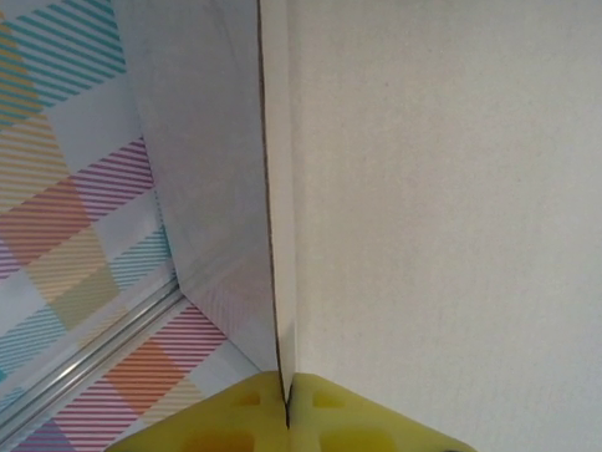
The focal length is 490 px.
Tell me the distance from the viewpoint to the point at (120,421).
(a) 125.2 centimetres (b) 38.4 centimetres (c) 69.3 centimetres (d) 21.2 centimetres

c

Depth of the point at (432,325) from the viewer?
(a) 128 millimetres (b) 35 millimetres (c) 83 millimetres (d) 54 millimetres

a

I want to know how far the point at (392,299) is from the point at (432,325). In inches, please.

0.6 inches

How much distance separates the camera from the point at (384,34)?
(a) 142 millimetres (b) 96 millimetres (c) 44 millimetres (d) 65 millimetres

b

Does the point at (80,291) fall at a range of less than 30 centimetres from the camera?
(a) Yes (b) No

b

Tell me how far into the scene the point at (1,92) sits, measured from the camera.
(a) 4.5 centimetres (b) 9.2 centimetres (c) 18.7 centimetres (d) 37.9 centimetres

d

